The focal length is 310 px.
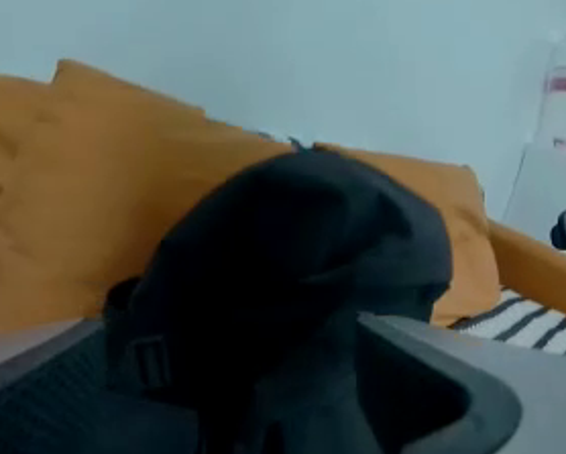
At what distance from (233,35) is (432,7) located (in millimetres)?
547

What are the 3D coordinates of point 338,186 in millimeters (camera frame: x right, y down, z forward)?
(36, -25, 195)

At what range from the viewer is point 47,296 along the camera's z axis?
0.186 meters

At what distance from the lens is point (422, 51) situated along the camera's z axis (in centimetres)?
68.1

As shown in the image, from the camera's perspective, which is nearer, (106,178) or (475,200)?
(106,178)

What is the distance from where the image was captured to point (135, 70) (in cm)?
44.3

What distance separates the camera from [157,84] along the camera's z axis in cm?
47.1

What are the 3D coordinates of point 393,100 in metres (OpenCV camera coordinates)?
(0.278, -0.297, 0.701)

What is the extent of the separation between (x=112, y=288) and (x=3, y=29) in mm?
509

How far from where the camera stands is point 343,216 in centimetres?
19.1

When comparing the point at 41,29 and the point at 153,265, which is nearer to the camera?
the point at 153,265

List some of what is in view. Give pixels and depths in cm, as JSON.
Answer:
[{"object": "backpack", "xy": [288, 308], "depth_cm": 18.6}]

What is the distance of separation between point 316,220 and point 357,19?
60.2 centimetres

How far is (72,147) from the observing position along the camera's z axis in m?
0.221

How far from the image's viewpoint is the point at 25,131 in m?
0.264

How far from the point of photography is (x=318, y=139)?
2.152 feet

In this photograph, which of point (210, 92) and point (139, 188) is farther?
point (210, 92)

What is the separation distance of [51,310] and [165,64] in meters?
0.448
